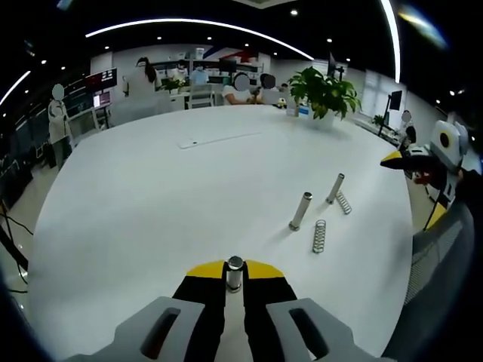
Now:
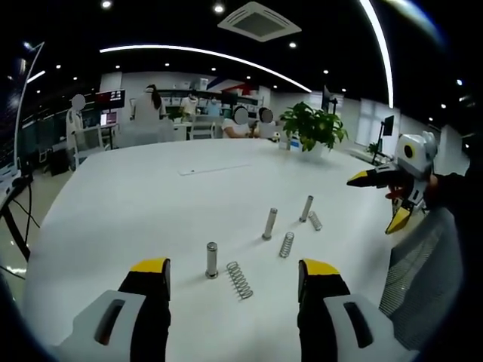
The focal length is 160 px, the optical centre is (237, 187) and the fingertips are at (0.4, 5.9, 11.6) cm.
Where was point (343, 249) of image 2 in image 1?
[375, 240]
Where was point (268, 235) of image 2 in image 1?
[297, 224]
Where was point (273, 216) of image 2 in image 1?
[306, 202]
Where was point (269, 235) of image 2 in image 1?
[297, 224]
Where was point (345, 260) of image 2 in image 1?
[377, 253]
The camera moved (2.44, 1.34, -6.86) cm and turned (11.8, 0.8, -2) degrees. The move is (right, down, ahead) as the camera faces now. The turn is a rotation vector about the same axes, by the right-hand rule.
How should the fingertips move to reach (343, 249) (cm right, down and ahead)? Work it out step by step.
Same point in image 1: (375, 240)
Lens distortion: too large to triangulate
Estimated depth ~ 23.7 cm
Right of the camera ~ 20.0 cm
Down from the camera ~ 11.7 cm
Offset = (right, down, depth) - fingertips = (20.0, 11.7, 23.7) - (0.4, 5.9, 11.6) = (19.6, 5.8, 12.1) cm
Between the fingers? no
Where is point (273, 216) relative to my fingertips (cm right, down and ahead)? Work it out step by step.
Same point in image 1: (306, 202)
Lens distortion: too large to triangulate
Estimated depth ~ 24.1 cm
Right of the camera ~ 5.6 cm
Down from the camera ~ 4.5 cm
Offset = (right, down, depth) - fingertips = (5.6, 4.5, 24.1) - (0.4, 5.9, 11.6) = (5.2, -1.4, 12.5) cm
Between the fingers? no
